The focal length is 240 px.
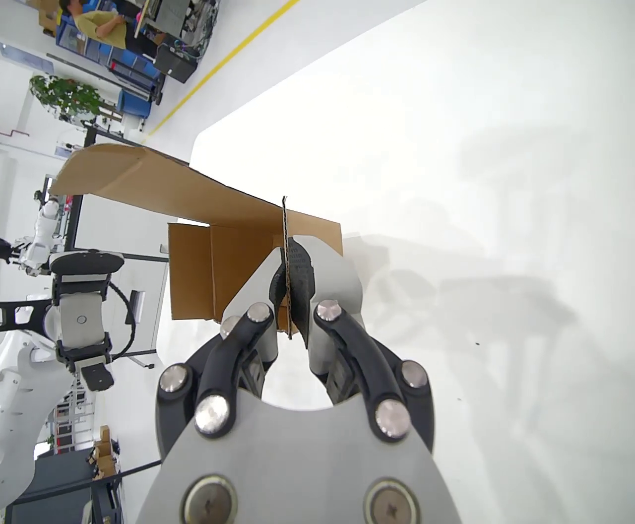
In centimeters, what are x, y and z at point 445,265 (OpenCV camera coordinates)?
(10.7, 0.9, 18.0)

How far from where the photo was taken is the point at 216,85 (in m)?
2.357

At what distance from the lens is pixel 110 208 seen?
28.34 inches

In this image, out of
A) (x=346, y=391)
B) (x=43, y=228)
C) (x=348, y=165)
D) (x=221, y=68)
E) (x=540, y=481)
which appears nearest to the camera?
(x=346, y=391)

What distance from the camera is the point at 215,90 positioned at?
2.346 metres

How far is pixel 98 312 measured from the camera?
0.258m

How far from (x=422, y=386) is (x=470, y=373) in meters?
0.132

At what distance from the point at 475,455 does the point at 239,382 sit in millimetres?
188

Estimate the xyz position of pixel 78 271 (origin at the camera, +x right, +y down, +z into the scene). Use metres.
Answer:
(-0.224, 0.017, 0.227)

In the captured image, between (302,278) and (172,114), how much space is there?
413.4cm

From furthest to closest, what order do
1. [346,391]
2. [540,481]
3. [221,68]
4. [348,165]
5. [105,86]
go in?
[105,86] > [221,68] > [348,165] > [540,481] > [346,391]

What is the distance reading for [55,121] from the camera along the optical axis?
4062mm

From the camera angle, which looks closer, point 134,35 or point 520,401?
point 520,401

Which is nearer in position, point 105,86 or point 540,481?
point 540,481

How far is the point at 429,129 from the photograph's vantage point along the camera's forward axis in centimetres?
20.0

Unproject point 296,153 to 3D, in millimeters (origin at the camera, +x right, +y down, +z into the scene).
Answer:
(-15, -138, 327)

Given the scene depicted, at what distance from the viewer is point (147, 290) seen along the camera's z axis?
0.827m

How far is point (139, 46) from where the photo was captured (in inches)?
118.37

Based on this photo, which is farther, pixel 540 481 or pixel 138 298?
pixel 138 298

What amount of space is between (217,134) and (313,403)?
55.5 centimetres

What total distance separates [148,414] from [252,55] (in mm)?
3557

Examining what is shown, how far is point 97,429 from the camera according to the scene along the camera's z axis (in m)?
3.510

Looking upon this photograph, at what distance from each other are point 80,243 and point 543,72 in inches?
39.19
